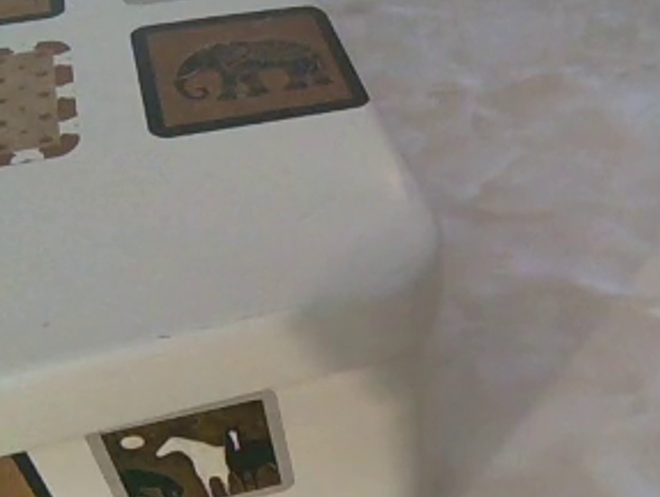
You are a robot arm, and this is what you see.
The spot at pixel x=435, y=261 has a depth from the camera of 14 centimetres.
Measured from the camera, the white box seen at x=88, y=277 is 14 centimetres away.
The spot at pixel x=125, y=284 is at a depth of 14 centimetres.
